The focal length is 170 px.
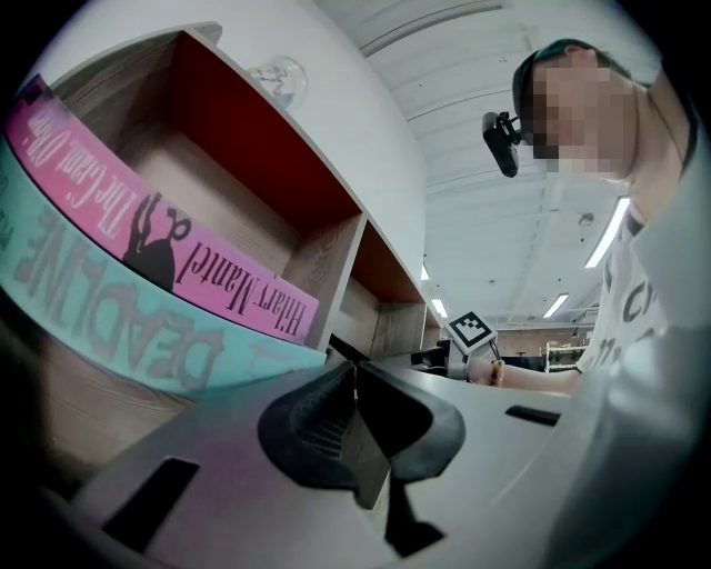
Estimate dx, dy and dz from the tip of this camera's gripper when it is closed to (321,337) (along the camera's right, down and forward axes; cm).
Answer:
(-3.7, -0.6, 3.2)

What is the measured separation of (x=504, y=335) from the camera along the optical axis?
12.109 ft

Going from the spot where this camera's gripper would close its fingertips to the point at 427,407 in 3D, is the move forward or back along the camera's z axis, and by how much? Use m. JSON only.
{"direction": "back", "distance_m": 0.055}

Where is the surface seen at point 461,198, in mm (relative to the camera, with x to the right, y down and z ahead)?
(1181, -943, 1561)

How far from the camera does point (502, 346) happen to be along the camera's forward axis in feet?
11.835

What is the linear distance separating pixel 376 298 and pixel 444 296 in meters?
3.793

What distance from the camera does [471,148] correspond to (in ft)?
3.498

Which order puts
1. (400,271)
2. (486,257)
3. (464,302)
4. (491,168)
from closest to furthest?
(400,271) < (491,168) < (486,257) < (464,302)

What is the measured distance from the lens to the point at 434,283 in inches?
130.09

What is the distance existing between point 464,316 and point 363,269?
0.670 ft

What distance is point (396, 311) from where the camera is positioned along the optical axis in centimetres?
44.9

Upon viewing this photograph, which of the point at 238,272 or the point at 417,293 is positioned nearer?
the point at 238,272

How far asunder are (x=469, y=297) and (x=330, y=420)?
4235mm

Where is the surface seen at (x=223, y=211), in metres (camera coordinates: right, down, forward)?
(-0.173, -0.095, 0.179)

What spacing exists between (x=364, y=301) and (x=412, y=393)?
0.357m

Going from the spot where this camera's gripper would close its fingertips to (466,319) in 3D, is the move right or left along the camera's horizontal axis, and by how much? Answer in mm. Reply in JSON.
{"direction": "right", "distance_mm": 175}

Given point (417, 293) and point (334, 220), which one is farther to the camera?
point (417, 293)

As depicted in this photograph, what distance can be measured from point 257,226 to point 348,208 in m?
0.135

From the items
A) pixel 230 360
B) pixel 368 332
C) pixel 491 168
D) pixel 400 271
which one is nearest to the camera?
pixel 230 360

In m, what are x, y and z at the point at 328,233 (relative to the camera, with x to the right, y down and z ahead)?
(-0.037, -0.069, 0.226)

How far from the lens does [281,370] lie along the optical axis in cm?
7.6

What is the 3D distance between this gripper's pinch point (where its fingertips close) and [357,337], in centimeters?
29.7

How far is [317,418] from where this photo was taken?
0.068 meters

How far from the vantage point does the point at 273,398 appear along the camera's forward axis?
2.44 inches

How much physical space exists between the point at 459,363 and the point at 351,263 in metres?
0.206

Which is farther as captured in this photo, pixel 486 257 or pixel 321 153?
pixel 486 257

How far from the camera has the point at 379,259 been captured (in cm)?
28.9
